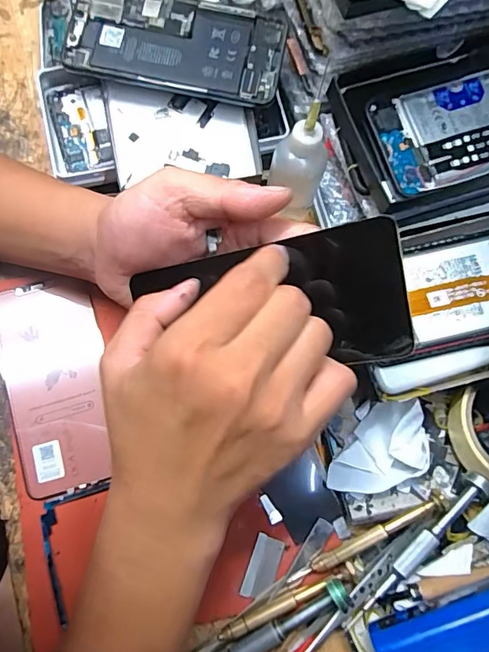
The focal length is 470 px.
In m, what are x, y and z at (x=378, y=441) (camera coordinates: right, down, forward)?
(0.086, 0.080, 0.326)

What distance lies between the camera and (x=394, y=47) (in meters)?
0.346

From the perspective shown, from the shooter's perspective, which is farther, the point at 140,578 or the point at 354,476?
the point at 354,476

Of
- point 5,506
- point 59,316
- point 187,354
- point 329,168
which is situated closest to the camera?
point 187,354

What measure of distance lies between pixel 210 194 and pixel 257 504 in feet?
0.654

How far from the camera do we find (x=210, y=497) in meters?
0.216

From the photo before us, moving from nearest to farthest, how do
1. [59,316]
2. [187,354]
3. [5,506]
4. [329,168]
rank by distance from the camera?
[187,354] → [5,506] → [59,316] → [329,168]

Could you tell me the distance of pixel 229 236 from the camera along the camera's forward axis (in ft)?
0.893

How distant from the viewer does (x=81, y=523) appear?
29.3cm

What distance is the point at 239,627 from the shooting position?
27.9 centimetres

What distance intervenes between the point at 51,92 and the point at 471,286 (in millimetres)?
328

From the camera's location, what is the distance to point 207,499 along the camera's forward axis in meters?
0.216

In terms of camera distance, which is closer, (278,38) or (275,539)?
(275,539)

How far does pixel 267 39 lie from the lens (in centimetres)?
35.7

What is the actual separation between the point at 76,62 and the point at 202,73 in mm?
91

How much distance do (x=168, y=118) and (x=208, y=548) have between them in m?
0.297

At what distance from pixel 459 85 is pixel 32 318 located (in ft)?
1.105

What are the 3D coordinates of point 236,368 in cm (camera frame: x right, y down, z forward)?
(-0.6, 1.9, 20.0)

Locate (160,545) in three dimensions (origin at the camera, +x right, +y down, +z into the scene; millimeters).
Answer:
(-41, 103, 212)

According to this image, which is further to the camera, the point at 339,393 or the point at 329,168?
the point at 329,168

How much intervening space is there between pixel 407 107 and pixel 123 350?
0.256m

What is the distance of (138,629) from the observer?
0.681ft

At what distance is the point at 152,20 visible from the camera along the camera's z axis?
351mm
